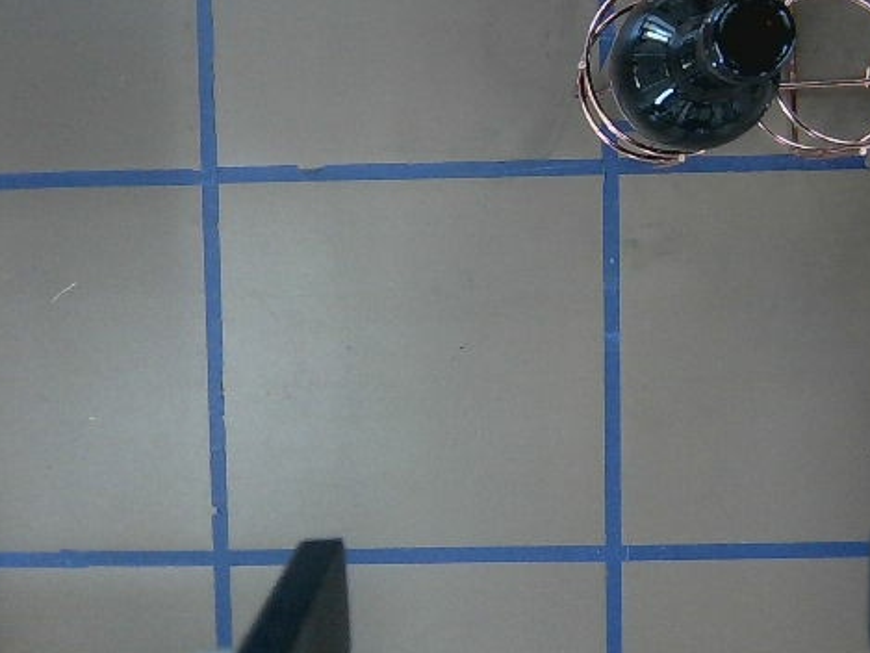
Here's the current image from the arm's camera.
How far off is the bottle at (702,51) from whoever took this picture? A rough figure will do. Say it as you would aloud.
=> twenty-eight centimetres
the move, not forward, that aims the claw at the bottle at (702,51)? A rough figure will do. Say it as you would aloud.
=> right four centimetres / up eleven centimetres
